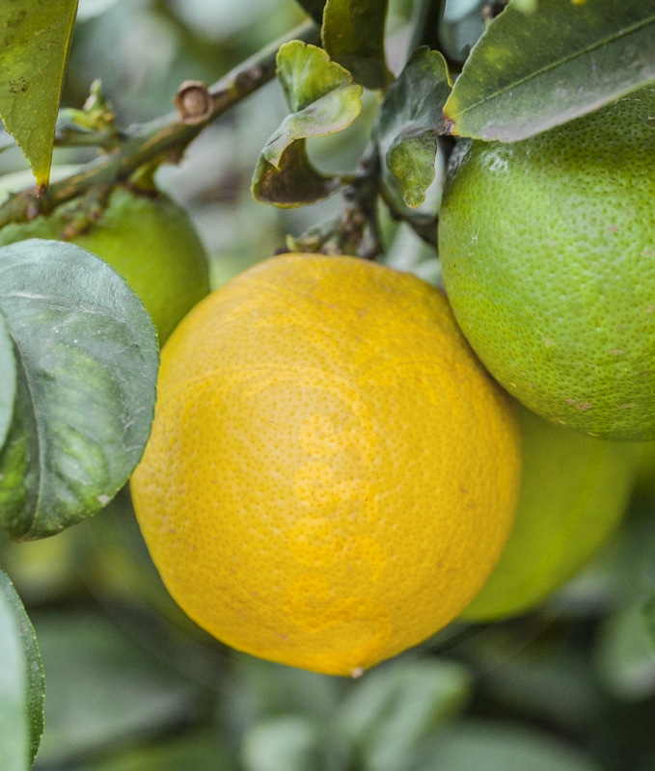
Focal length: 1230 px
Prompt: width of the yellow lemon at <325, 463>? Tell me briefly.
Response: The yellow lemon at <325, 463>: about 72 mm.

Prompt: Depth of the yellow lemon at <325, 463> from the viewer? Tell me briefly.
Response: Somewhere near 208 mm.

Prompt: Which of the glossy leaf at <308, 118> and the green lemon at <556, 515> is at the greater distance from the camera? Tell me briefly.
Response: The green lemon lies farther out.

